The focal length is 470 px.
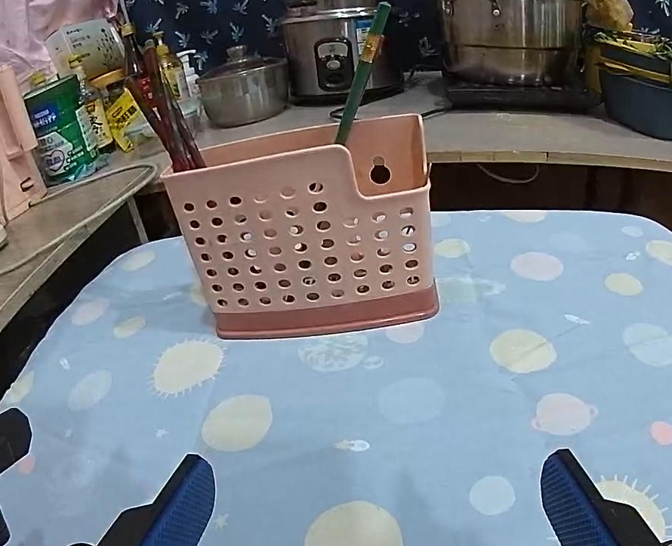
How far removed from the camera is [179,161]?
13.47 inches

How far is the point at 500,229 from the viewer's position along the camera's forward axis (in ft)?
1.51

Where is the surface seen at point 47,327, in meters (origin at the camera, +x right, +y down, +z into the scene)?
(-0.370, 0.056, 0.513)

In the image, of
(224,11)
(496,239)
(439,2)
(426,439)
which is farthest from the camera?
(224,11)

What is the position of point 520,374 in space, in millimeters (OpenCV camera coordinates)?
(123, 66, 291)

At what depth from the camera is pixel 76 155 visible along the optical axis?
793 mm

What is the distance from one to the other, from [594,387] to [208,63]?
4.169ft

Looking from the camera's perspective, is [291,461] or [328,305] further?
[328,305]

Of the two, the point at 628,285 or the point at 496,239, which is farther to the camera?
the point at 496,239

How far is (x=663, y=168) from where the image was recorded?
0.53 m

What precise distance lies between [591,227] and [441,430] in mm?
309

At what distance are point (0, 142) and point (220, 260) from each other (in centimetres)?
56.8

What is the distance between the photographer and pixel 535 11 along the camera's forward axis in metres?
0.63

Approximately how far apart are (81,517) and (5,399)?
0.20 m

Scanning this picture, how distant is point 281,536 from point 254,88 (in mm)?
812

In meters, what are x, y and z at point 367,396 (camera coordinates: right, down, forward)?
(0.020, 0.081, 0.300)

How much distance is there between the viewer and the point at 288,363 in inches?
13.51

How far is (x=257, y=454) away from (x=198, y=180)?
0.610ft

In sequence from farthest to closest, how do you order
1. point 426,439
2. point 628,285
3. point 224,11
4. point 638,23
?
point 224,11
point 638,23
point 628,285
point 426,439

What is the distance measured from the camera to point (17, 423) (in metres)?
0.14

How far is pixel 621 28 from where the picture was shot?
710mm

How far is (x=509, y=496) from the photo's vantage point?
8.58 inches

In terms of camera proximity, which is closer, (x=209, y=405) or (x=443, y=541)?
(x=443, y=541)
